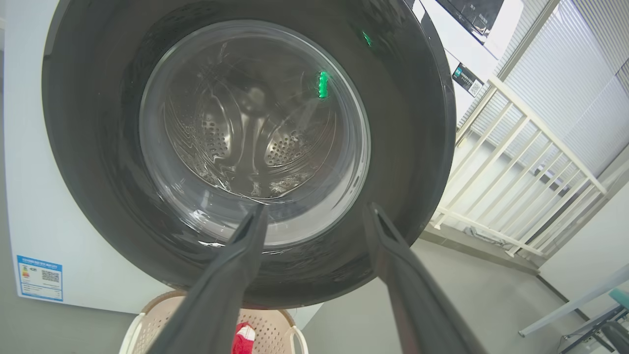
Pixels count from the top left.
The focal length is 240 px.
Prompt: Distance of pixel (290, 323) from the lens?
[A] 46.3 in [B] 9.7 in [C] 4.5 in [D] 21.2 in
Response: [D] 21.2 in

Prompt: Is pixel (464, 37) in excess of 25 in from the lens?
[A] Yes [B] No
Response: [B] No

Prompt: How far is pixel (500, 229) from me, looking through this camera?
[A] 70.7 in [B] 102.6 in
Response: [A] 70.7 in

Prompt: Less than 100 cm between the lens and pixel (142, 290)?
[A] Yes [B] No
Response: [A] Yes

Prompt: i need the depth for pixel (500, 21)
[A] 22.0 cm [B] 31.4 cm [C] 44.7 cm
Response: [B] 31.4 cm

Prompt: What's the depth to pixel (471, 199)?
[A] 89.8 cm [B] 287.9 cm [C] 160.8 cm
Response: [C] 160.8 cm

